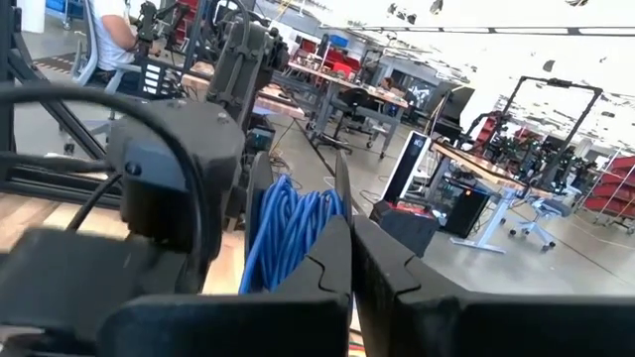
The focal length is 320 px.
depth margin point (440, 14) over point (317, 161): 0.75m.
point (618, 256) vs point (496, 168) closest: Point (496, 168).
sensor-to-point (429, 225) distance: 2.43m.
